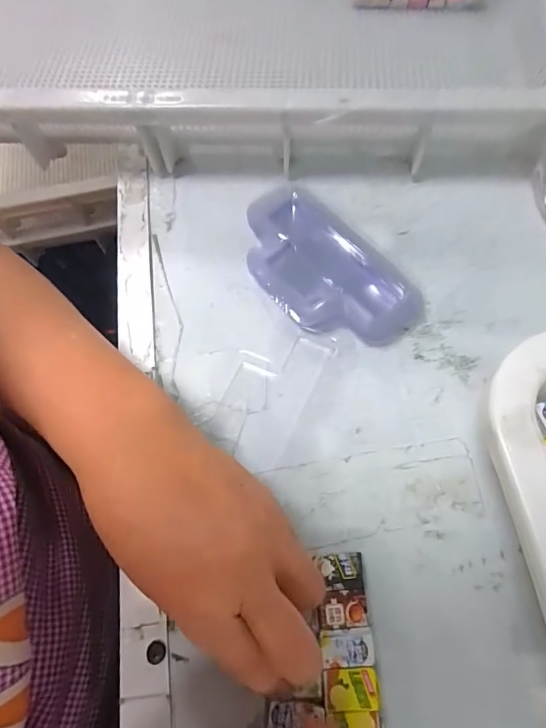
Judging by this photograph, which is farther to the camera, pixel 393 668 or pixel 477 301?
pixel 477 301

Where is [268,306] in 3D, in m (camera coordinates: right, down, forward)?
(-0.003, -0.040, 0.302)

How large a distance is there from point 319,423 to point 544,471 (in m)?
0.122

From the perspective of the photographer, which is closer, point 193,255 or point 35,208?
point 193,255

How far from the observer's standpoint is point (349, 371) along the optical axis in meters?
0.286

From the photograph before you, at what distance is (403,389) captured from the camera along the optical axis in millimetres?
279

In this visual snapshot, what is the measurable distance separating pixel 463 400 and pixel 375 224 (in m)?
0.148

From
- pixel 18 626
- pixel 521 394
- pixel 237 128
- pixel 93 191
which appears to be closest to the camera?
pixel 18 626

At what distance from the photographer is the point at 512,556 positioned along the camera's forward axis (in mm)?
236

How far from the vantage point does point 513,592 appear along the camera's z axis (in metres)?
0.229

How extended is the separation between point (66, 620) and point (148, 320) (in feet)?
0.614

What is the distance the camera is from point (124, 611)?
0.762 ft

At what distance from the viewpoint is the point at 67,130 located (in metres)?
0.347

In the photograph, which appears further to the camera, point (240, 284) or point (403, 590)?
point (240, 284)

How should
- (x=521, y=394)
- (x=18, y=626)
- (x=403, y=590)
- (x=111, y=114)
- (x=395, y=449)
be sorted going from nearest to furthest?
(x=18, y=626) → (x=521, y=394) → (x=403, y=590) → (x=395, y=449) → (x=111, y=114)

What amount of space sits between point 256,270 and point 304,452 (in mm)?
131

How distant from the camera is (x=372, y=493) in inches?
9.99

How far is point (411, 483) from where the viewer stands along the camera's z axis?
25.5 cm

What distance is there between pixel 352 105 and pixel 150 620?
0.332m

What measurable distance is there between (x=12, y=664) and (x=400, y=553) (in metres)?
0.184

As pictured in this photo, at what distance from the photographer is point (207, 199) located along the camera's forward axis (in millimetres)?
347

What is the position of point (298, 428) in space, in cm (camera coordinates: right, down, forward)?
(1.6, 3.9, 27.2)

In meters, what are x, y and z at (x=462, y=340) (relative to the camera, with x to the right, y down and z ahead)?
(0.125, -0.015, 0.291)
